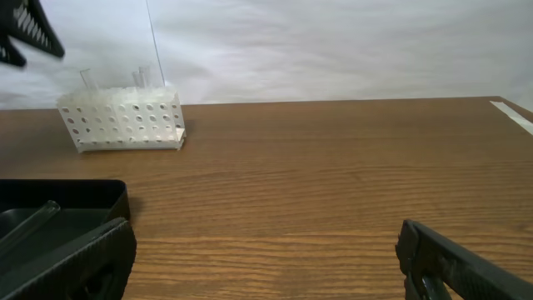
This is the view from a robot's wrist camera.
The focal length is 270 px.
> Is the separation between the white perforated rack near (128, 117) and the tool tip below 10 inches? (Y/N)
N.
